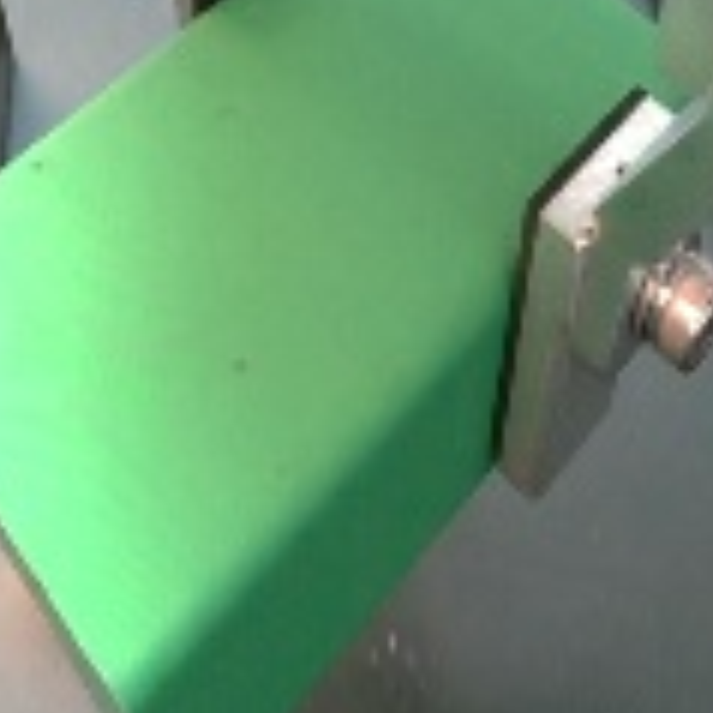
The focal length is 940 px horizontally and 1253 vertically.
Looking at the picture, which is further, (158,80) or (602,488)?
(602,488)

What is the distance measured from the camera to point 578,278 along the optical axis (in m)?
0.109

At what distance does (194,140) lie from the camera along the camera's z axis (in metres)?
0.130

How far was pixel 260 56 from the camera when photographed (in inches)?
5.47

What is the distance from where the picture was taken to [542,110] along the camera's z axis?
0.444 ft

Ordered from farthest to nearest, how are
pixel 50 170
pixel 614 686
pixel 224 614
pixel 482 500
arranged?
pixel 482 500
pixel 614 686
pixel 50 170
pixel 224 614

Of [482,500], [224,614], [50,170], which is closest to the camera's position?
[224,614]

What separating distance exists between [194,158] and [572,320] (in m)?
0.053

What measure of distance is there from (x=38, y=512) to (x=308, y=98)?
0.193ft

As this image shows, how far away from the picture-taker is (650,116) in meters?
0.118

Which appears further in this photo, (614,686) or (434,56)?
(614,686)

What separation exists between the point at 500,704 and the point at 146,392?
0.378 feet

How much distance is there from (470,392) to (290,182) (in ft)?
0.105

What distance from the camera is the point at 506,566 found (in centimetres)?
21.3

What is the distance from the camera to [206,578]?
0.100 m

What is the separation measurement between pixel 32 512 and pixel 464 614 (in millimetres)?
124

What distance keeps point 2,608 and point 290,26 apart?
0.124 metres

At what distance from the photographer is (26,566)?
0.102m

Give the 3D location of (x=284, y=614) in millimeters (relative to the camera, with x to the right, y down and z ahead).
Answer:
(-9, 23, 111)

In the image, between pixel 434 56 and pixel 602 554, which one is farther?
pixel 602 554

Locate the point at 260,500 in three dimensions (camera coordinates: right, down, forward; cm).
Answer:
(-1.1, 1.2, 10.4)

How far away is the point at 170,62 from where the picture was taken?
0.453ft

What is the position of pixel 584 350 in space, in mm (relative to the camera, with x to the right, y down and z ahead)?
(29, 0, 118)
